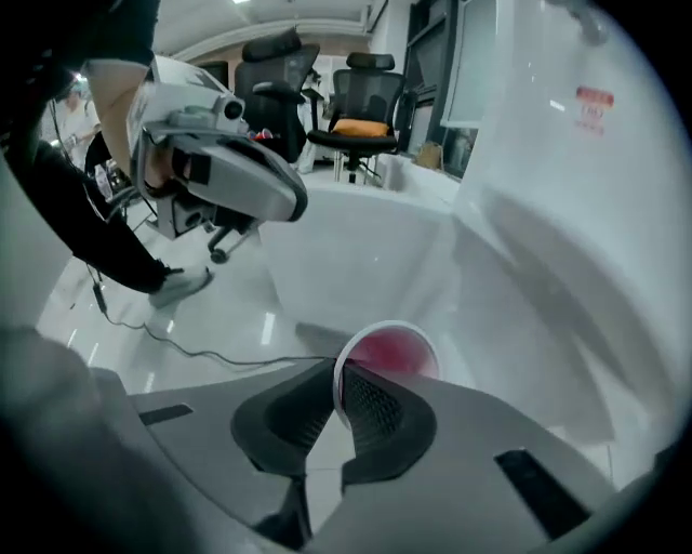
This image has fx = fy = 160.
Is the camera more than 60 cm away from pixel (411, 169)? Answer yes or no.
yes
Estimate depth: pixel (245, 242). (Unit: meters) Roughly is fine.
Its depth is about 0.73 m.
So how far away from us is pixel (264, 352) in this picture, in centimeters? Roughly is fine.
Estimated at 41 cm.
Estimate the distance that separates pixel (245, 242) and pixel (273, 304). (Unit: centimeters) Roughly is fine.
Looks like 43 cm.
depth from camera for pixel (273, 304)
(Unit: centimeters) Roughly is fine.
About 52 cm from the camera.
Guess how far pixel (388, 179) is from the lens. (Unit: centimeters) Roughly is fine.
The depth is 123 cm.
